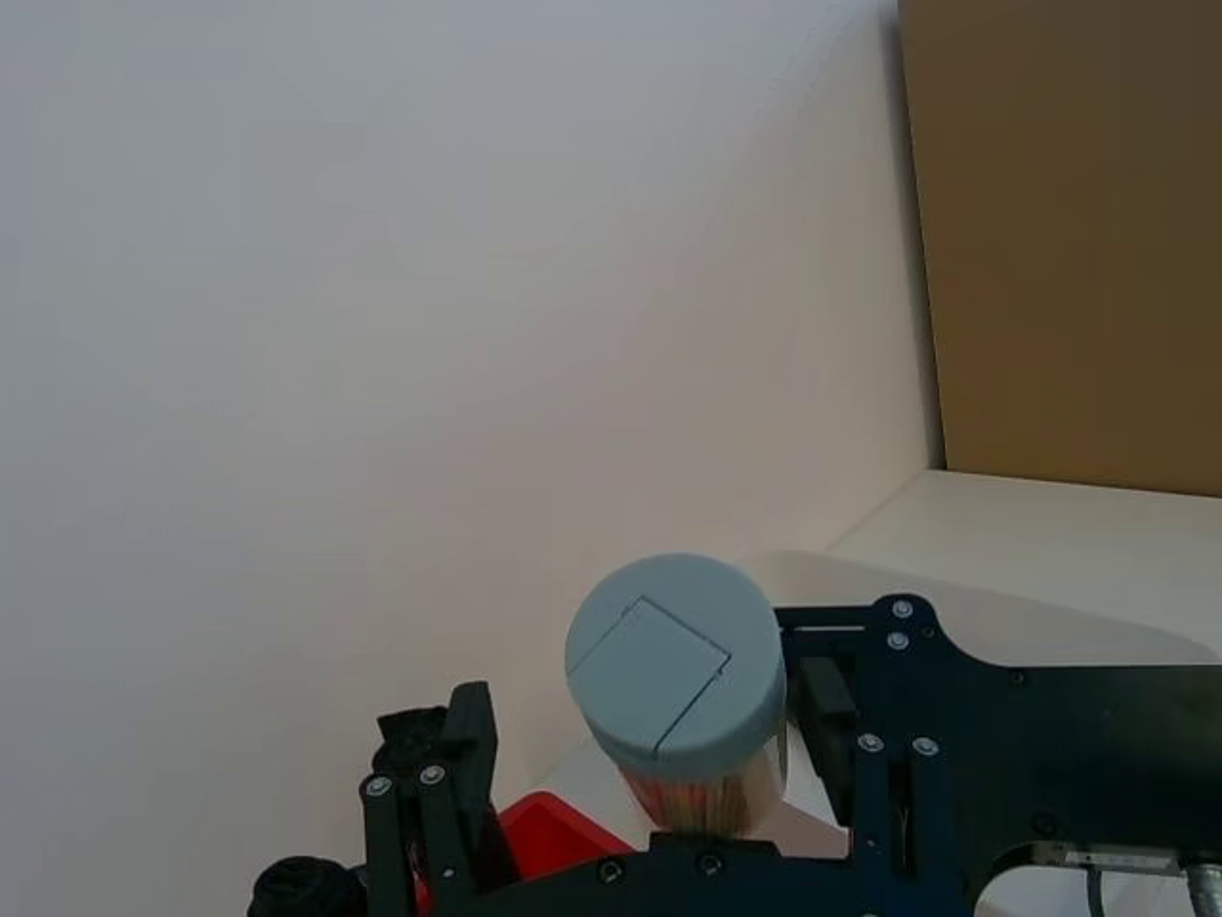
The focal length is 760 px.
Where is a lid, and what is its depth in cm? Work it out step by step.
Pixel: (673, 660)
Opposite edges: (566, 669), (783, 669)
Span in the image = 783 - 566 = 217 px
Actual span ≈ 4.8 cm
Depth = focal length · actual span / span in the image = 760 · 4.8 / 217 = 16.8 cm
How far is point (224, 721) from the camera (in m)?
0.41
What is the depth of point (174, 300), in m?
0.38
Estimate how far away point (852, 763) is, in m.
0.15
